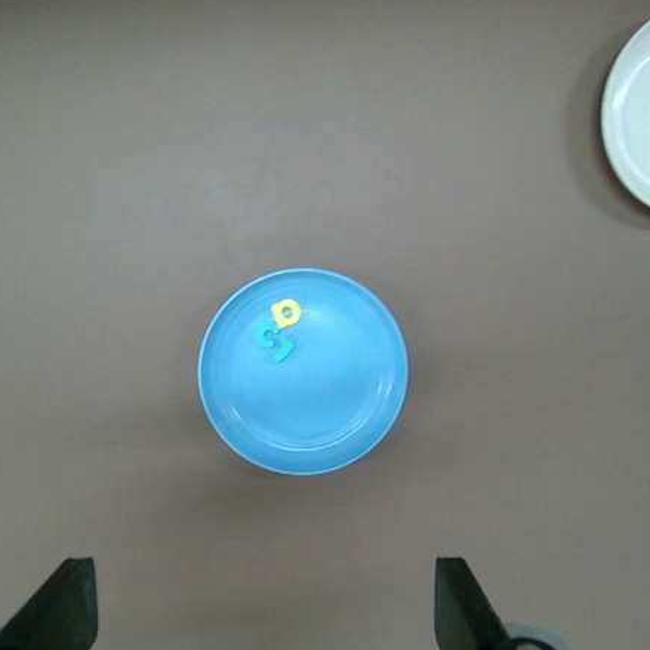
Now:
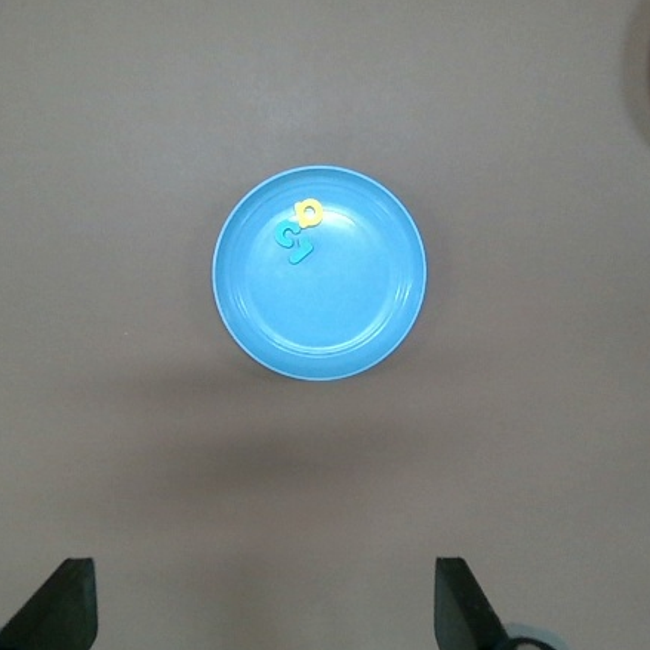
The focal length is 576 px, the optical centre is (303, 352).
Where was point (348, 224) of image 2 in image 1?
[327, 319]
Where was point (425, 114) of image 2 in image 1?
[387, 208]
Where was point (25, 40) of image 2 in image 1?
[0, 182]
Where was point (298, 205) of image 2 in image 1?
[275, 306]
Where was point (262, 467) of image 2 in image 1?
[268, 563]
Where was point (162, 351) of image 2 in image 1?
[157, 461]
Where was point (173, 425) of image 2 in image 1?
[175, 532]
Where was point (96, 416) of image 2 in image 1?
[98, 532]
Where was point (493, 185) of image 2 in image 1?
[460, 266]
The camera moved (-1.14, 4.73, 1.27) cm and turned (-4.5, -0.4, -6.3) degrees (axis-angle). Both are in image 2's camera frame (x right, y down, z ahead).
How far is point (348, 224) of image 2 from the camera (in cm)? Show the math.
In image 1: (327, 319)
Lens distortion: small
Without the rotation = (327, 319) rotated by (4.5, 0.4, 6.3) degrees = (337, 276)
Shift in y = 276 - 224 = 52 px
Pixels from centre = 276 - 352 = -76 px
Depth = (focal length * move down - pixels from centre * move ahead) / shift = (576 * 4.73 - (-76) * 1.27) / 52 = (2724.48 - (-96.52)) / 52 = 2821 / 52 = 54.2 cm
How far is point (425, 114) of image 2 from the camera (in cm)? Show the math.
In image 1: (387, 208)
Lens distortion: small
Without the rotation = (387, 208) rotated by (4.5, 0.4, 6.3) degrees = (411, 169)
Shift in y = 169 - 114 = 55 px
Pixels from centre = 169 - 352 = -183 px
Depth = (focal length * move down - pixels from centre * move ahead) / shift = (576 * 4.73 - (-183) * 1.27) / 55 = (2724.48 - (-232.41)) / 55 = 2956.89 / 55 = 53.8 cm
